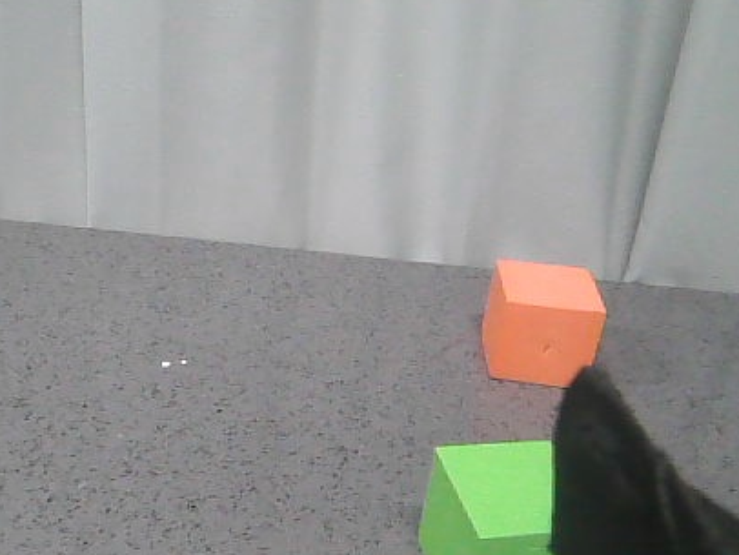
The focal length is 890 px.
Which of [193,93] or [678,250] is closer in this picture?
[193,93]

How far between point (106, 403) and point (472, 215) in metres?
0.34

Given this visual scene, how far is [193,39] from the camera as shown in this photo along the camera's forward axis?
65.5 centimetres

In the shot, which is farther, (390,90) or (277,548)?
(390,90)

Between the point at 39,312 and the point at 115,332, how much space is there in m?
0.06

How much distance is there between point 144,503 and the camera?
1.514ft

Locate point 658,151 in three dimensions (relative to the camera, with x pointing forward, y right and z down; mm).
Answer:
(690, 213, -93)

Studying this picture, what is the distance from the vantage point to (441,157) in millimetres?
700

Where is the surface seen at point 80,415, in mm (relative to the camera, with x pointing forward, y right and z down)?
(517, -171, 82)

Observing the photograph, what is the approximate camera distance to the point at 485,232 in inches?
28.83

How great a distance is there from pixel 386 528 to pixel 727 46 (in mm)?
418

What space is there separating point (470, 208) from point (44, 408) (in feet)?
1.20

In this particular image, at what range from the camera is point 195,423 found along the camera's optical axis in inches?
20.64

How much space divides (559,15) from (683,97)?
108 millimetres

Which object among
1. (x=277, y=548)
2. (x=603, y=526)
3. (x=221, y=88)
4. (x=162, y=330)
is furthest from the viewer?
(x=221, y=88)

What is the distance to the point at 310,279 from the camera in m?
0.69

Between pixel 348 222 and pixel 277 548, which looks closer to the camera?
pixel 277 548

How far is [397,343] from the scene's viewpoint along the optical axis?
0.63 meters

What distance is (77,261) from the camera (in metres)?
0.68

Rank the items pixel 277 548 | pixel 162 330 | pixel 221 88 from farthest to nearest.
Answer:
1. pixel 221 88
2. pixel 162 330
3. pixel 277 548

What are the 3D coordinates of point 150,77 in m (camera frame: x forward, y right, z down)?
(0.668, -0.166, -0.152)

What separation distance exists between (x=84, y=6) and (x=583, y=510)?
63.1 cm

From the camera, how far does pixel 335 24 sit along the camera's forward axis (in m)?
0.65
